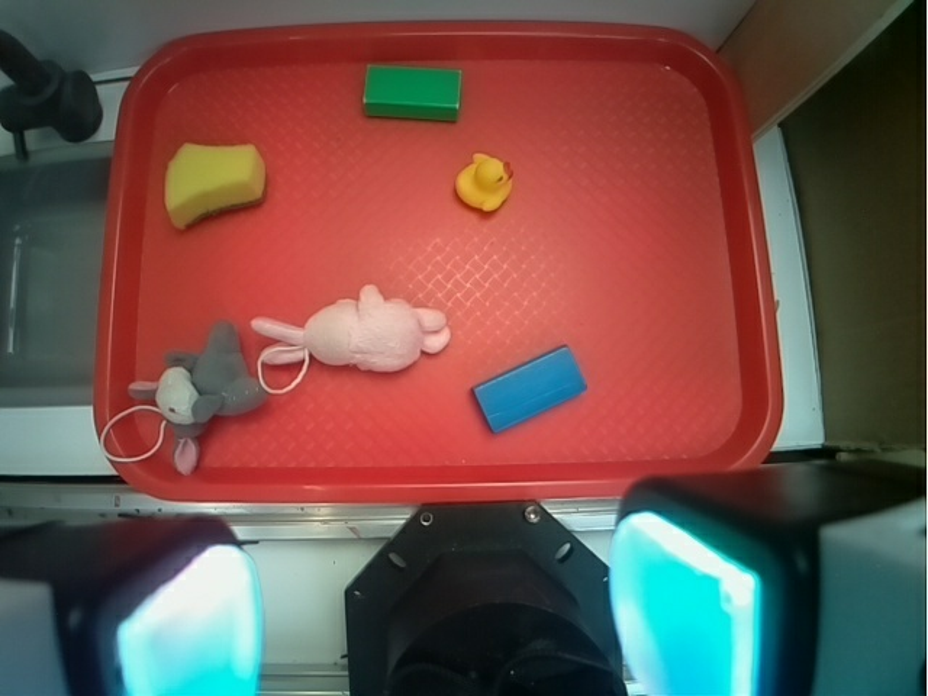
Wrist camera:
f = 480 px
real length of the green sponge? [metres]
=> 0.059m
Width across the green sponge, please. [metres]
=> 0.040m
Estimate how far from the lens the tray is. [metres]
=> 0.294m
